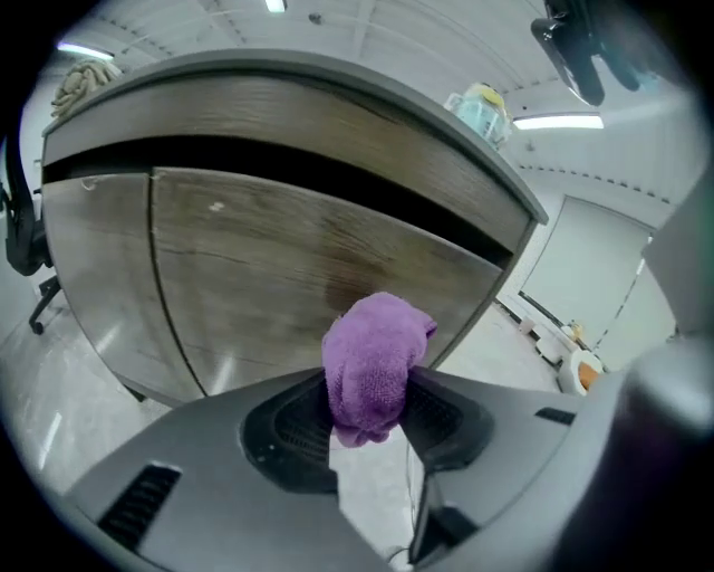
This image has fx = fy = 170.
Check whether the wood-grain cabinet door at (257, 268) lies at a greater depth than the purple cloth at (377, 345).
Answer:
yep
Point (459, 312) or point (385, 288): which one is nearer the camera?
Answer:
point (385, 288)
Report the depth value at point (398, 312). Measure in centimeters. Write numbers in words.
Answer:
eight centimetres
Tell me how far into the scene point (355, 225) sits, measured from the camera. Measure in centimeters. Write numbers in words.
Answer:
twelve centimetres
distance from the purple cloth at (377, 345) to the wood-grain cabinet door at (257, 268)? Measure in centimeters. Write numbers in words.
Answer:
eleven centimetres
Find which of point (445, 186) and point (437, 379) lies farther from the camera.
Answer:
point (445, 186)
